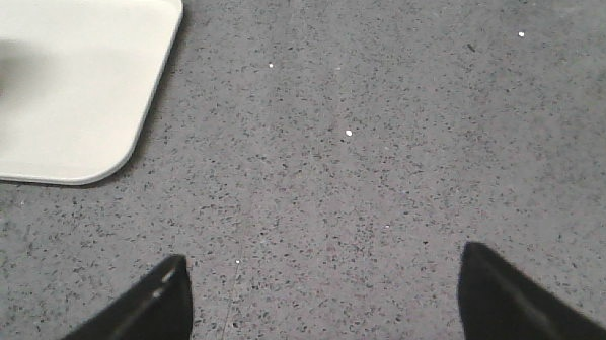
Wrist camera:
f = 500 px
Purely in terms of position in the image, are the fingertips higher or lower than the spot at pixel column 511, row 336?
higher
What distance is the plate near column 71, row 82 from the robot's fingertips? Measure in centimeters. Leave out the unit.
36.8
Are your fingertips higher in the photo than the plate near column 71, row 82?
no
